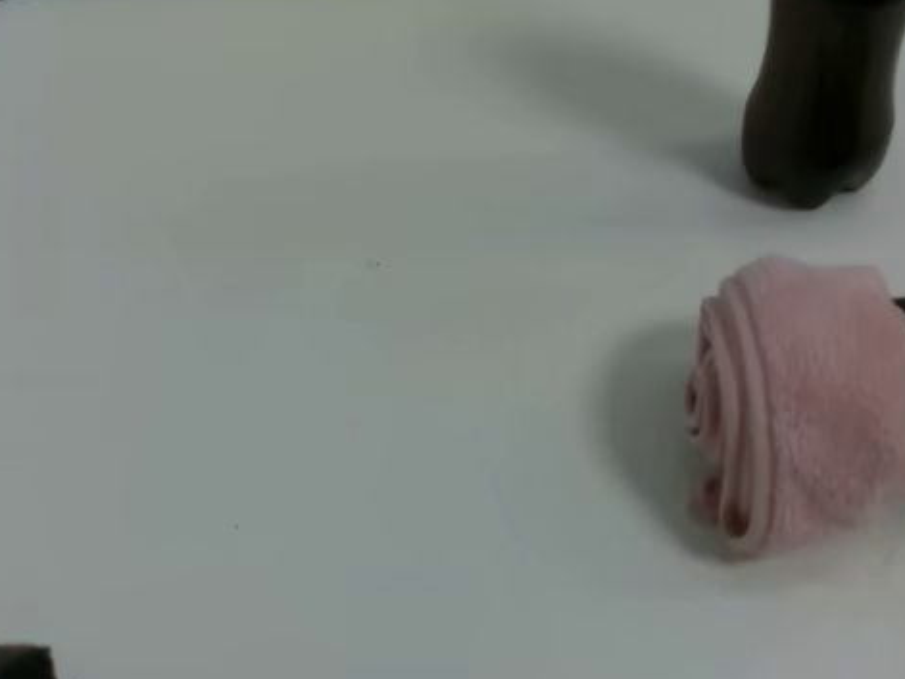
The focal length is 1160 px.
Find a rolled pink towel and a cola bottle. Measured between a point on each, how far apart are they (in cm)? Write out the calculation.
Rolled pink towel: at (815, 402), depth ≈ 36.1 cm
Cola bottle: at (825, 75), depth ≈ 44.8 cm
Gap in the image plane ≈ 12.9 cm
Depth gap = 44.8 - 36.1 = 8.7 cm
Straight-line distance = √(gap in the image plane² + depth gap²) = √(12.9² + 8.7²) = 15.6 cm
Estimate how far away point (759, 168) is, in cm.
49.3
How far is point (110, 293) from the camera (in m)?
0.499
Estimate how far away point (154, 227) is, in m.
0.520
